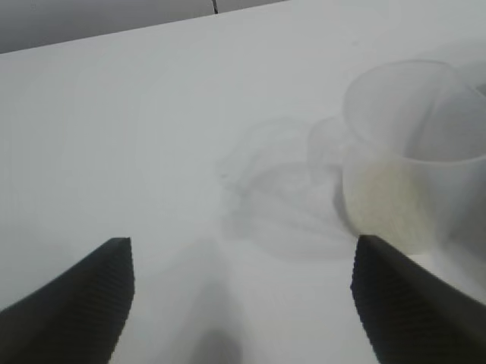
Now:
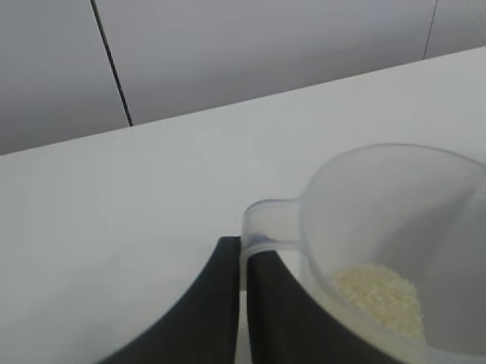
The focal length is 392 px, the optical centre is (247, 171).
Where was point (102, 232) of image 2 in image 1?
[196, 86]
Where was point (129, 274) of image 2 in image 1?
[218, 115]
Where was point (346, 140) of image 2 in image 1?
[421, 23]
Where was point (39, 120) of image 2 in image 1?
[142, 0]
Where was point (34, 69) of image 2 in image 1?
out of view
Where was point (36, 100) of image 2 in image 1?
out of view
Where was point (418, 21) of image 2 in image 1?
out of view
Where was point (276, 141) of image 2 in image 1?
[351, 22]
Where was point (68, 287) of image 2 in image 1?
[172, 120]
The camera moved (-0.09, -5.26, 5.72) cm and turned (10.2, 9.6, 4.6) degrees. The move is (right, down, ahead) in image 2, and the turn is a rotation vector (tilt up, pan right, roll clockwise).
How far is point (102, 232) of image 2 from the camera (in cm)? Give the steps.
Match in image 1: (196, 86)
Lens distortion: small
Without the rotation = (196, 86) rotated by (-10.2, -9.6, -4.6) degrees = (125, 162)
Parallax in y = 162 - 232 = -70 px
Pixels from centre = 162 - 171 = -9 px
Depth = (focal length · move down - pixels from centre · move ahead) / parallax = (392 · (-5.26) - (-9) · 5.72) / (-70) = (-2061.92 - (-51.48)) / (-70) = -2010.44 / (-70) = 28.7 cm
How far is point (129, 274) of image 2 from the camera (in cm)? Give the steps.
Match in image 1: (218, 115)
Lens distortion: small
Without the rotation = (218, 115) rotated by (-10.2, -9.6, -4.6) degrees = (149, 190)
Parallax in y = 190 - 274 = -84 px
Pixels from centre = 190 - 171 = 19 px
Depth = (focal length · move down - pixels from centre · move ahead) / parallax = (392 · (-5.26) - 19 · 5.72) / (-84) = (-2061.92 - 108.68) / (-84) = -2170.6 / (-84) = 25.8 cm
